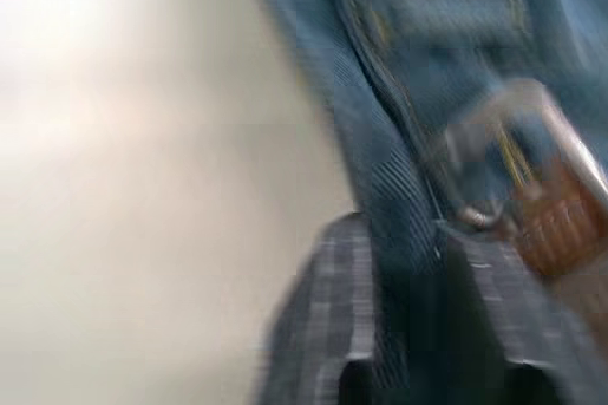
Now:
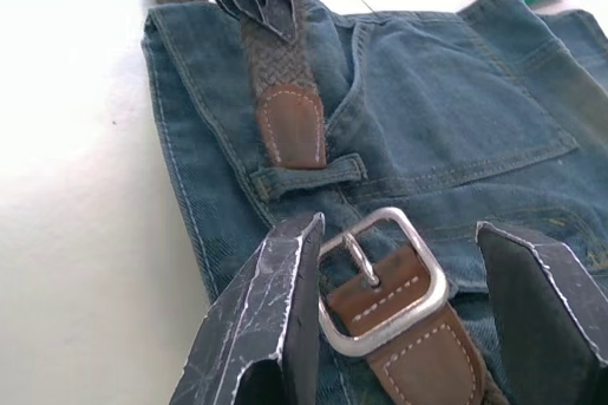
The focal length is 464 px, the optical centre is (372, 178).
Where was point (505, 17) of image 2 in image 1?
out of view
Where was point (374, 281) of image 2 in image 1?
moved
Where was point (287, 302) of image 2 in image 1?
on the gripper
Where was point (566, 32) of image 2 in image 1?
out of view
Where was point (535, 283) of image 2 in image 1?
on the gripper
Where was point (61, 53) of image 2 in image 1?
out of view
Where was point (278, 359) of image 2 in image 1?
on the gripper
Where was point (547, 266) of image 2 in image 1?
on the gripper
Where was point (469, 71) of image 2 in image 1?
out of view
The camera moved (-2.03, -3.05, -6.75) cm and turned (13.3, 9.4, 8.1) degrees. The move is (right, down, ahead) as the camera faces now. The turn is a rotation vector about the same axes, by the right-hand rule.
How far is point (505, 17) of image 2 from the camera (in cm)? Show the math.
Match in image 1: out of view, so can't triangulate
Depth ≈ 39.6 cm
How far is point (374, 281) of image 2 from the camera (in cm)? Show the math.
Match in image 1: it moved, so can't triangulate
Depth ≈ 15.3 cm
